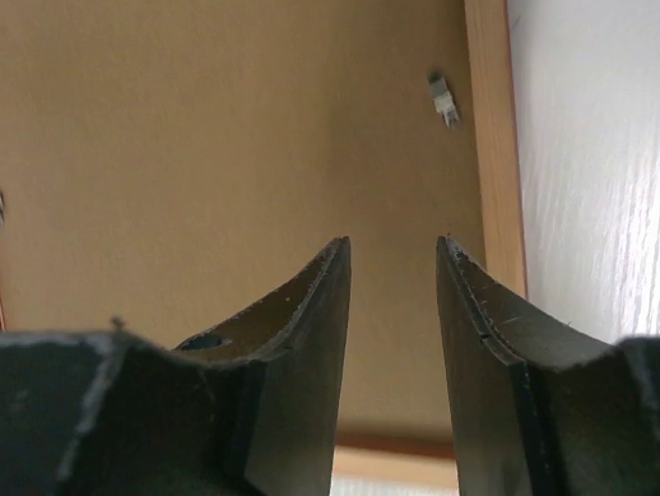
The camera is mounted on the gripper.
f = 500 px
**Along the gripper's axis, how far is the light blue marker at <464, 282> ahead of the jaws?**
I can't see the light blue marker here.

